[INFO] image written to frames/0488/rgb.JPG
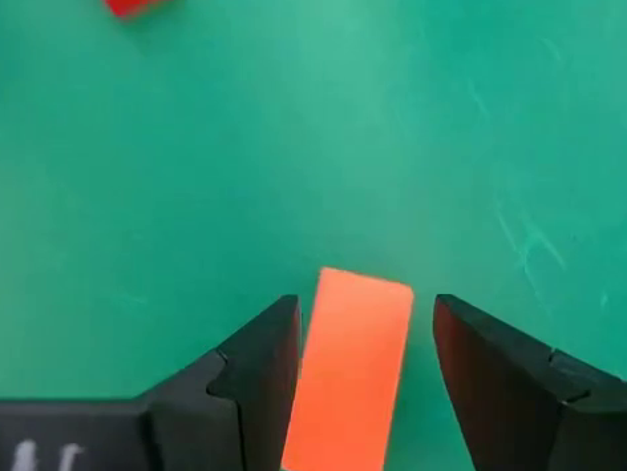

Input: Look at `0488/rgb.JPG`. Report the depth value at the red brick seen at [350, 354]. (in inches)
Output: 5.2
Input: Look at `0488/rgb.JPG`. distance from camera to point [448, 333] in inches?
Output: 3.7
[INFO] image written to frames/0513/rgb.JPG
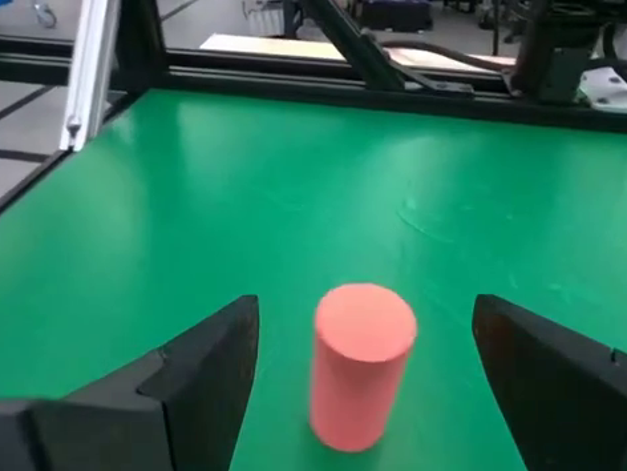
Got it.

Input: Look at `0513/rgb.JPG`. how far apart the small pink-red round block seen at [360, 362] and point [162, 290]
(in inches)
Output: 5.1
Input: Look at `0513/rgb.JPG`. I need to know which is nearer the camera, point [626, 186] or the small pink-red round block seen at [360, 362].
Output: small pink-red round block seen at [360, 362]
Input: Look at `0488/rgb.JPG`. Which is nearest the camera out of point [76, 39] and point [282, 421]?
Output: point [282, 421]
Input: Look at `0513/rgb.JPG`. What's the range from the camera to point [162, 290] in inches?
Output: 8.3
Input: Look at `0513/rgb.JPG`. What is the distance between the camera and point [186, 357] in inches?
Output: 2.8
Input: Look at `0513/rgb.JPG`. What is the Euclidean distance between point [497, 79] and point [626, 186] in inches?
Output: 5.7
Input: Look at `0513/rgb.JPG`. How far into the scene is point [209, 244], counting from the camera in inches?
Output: 9.3
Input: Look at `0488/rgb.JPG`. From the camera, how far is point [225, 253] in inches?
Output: 6.3
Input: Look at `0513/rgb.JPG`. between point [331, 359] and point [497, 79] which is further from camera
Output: point [497, 79]
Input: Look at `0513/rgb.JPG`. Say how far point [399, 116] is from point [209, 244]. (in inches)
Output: 8.2
